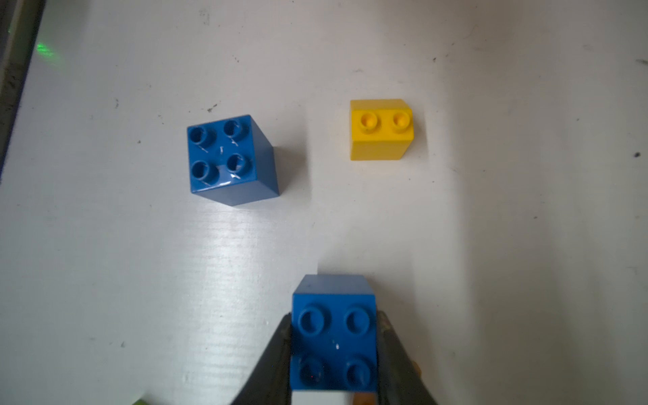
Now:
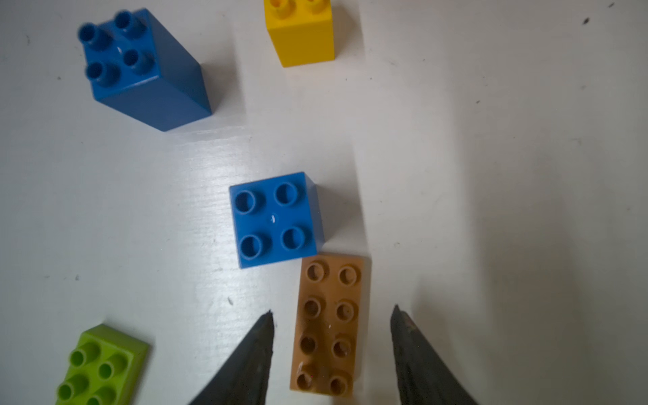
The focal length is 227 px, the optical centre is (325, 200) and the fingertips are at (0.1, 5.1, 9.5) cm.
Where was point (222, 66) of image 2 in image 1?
[293, 151]
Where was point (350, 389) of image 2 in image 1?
out of view
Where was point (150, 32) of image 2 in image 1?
[250, 137]
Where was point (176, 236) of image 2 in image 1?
[231, 313]
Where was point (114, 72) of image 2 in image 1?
[214, 171]
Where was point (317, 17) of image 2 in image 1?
[399, 136]
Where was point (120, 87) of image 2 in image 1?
[218, 184]
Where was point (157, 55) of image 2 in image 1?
[255, 160]
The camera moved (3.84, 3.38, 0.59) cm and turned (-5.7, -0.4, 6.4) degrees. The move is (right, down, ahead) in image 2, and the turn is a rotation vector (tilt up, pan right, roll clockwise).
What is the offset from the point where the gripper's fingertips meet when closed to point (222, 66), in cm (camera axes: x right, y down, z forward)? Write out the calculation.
Same point in image 1: (293, 151)
Lens distortion: small
Without the rotation = (293, 151) rotated by (5.7, 0.4, -6.4) degrees = (287, 131)
Shift in x = 287 − 222 = 65 px
Pixels from centre = 287 − 325 = -38 px
Depth = (focal length × move right − pixels from centre × move ahead) ÷ shift = (227 × 3.84 − (-38) × 0.59) ÷ 65 = (871.68 − (-22.42)) ÷ 65 = 894.1 ÷ 65 = 13.8 cm
Right of the camera ≈ -6.3 cm
Down from the camera ≈ -7.5 cm
From the fingertips = (right, down, depth) − fingertips = (-6.3, -7.5, 13.8) − (0.1, 5.1, 9.5) = (-6.4, -12.6, 4.3) cm
Is that point where the fingertips would close? no
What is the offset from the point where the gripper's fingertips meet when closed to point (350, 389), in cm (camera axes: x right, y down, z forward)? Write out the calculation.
Same point in image 1: out of view, so can't triangulate
Depth ≈ 10.8 cm
Right of the camera ≈ 1.2 cm
Down from the camera ≈ 8.4 cm
From the fingertips = (right, down, depth) − fingertips = (1.2, 8.4, 10.8) − (0.1, 5.1, 9.5) = (1.1, 3.3, 1.3) cm
Is that point where the fingertips would close? no
